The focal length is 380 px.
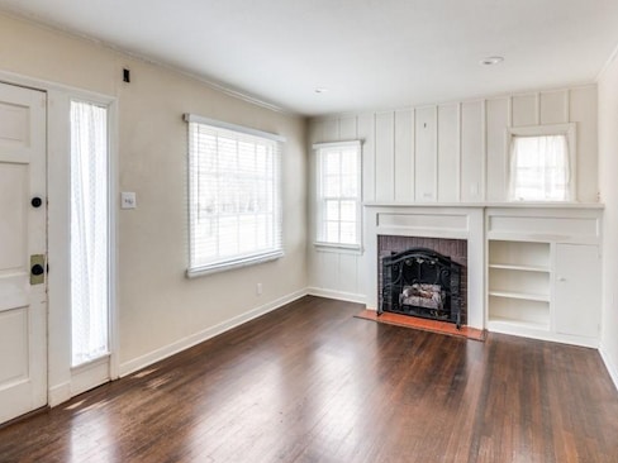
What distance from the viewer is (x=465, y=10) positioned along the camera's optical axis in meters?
2.42

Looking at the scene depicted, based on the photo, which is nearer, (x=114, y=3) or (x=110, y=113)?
(x=114, y=3)

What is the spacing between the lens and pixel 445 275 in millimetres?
4494

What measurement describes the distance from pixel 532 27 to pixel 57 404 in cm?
426

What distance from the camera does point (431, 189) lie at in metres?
4.88

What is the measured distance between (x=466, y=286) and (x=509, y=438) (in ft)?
7.04

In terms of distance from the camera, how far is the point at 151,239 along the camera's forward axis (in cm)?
336

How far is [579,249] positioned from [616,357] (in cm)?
112

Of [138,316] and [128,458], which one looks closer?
[128,458]

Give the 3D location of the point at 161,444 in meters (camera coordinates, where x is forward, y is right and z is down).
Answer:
(2.29, -0.87, 1.26)

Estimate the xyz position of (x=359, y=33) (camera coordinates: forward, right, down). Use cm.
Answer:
(275, 36, -144)

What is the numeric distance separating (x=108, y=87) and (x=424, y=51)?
8.31 feet

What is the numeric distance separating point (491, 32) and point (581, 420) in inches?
107

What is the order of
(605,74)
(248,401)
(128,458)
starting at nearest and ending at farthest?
(128,458) → (248,401) → (605,74)

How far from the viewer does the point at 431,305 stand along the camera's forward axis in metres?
4.57

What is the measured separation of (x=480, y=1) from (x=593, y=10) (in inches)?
31.0

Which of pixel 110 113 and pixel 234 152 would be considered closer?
pixel 110 113

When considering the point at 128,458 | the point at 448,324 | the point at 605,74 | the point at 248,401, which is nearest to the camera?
the point at 128,458

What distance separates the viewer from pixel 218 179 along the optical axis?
406 centimetres

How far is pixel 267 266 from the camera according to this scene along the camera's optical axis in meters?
4.92

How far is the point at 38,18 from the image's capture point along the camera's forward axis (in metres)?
2.46

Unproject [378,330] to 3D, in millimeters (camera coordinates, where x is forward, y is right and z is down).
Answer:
(4307, 763, 1101)

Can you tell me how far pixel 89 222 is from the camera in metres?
2.91
